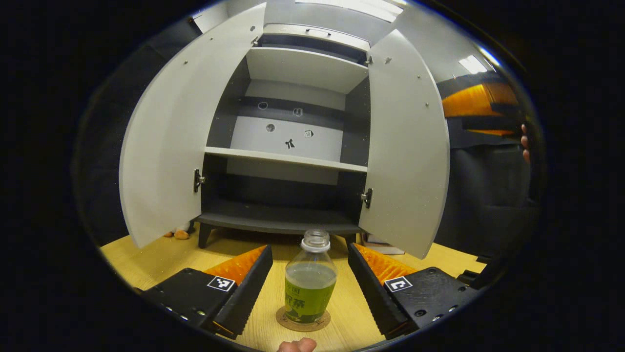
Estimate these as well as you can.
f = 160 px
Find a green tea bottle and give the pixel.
(x=310, y=283)
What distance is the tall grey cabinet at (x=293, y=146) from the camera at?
63 cm.
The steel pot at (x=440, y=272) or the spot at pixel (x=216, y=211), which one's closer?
No steel pot visible.
